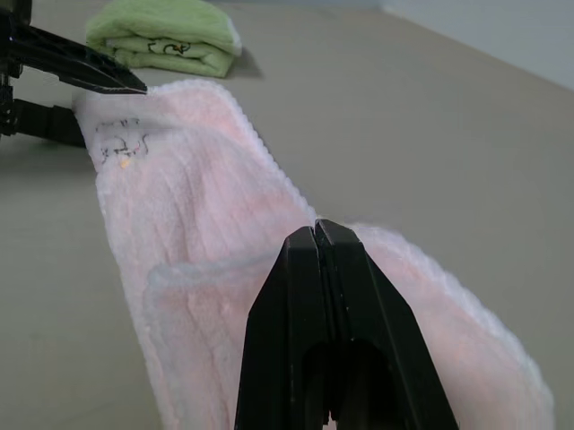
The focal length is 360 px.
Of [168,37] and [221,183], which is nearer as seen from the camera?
[221,183]

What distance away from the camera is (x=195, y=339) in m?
0.132

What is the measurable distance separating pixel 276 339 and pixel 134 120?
0.815 feet

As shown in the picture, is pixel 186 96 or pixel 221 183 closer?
pixel 221 183

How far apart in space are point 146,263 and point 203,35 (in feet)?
1.011

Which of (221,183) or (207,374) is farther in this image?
(221,183)

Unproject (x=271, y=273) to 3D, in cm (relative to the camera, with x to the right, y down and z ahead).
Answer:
(-0.3, 1.3, 7.6)

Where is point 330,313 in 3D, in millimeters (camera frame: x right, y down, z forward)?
(9, 18, 65)

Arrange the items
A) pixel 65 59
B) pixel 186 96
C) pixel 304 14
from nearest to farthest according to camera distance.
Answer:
pixel 65 59
pixel 186 96
pixel 304 14

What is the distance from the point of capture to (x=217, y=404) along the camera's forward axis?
11.9 centimetres

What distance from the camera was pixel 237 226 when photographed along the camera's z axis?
0.192 meters

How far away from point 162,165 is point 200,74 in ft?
0.747

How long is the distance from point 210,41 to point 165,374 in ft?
1.184

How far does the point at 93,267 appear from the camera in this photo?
0.188m

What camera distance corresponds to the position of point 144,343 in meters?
0.139

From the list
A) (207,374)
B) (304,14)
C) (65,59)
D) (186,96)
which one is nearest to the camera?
(207,374)

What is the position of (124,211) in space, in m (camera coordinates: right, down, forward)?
(-0.086, -0.001, 0.191)

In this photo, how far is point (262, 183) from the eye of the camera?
22.4 cm

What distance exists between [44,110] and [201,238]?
0.159 metres

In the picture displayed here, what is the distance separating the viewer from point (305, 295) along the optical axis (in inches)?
2.60

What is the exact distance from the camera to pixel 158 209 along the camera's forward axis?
19.0 cm

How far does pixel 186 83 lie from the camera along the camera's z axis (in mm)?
299

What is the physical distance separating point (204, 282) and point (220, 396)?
4.6cm
